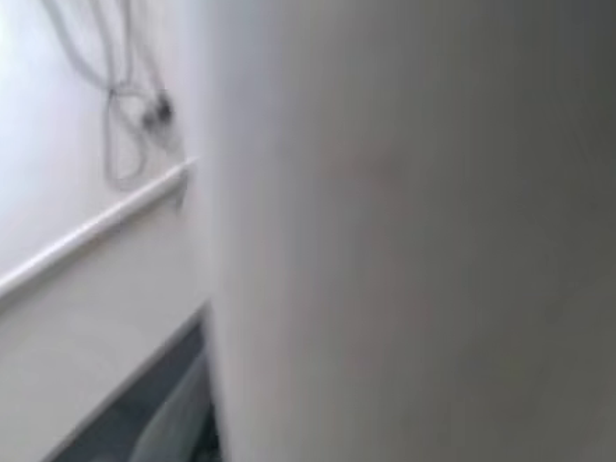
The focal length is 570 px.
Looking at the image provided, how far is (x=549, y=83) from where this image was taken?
0.133 feet

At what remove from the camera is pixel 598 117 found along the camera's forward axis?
4.1 centimetres

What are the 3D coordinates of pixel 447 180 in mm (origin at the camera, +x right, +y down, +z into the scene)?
(11, -4, 44)

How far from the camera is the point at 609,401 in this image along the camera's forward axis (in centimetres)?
5.1

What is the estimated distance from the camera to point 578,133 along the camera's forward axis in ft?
0.136

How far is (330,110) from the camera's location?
4.4 centimetres

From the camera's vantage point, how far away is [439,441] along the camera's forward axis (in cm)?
5.5

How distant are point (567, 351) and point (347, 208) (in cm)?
2.3

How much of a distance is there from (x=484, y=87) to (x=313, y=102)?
0.043 feet

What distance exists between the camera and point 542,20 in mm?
40

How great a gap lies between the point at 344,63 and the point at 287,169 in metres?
0.010

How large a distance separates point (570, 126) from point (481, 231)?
0.034ft

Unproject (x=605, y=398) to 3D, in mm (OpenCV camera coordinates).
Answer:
(28, 16, 50)

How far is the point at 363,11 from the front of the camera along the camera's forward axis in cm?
4.1

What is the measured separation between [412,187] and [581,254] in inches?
0.59

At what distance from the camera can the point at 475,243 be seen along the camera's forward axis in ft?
0.148

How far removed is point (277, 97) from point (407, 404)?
3.1 cm

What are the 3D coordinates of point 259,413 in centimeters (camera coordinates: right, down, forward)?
(-0.5, 2.0, 6.1)
